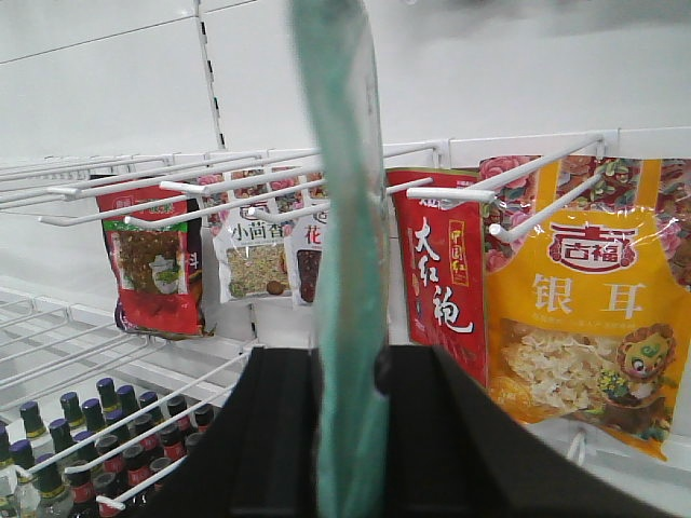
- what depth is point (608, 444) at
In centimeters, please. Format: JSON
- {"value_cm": 54.6}
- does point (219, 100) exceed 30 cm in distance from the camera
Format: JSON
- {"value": true}
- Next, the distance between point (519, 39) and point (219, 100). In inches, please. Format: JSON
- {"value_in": 15.7}
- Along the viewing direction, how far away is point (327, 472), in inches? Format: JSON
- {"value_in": 3.3}
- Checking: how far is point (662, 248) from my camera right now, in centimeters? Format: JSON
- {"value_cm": 44.6}
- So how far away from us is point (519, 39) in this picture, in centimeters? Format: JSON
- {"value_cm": 50.4}
